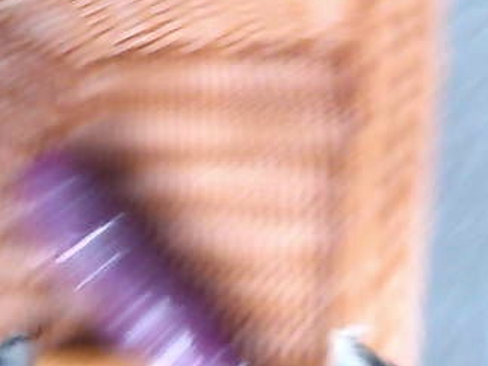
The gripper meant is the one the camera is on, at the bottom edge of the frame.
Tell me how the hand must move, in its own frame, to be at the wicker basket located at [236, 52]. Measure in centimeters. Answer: The gripper should go 1.9 cm right, 3.5 cm up and 17.7 cm forward.
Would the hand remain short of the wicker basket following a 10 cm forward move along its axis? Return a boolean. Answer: True
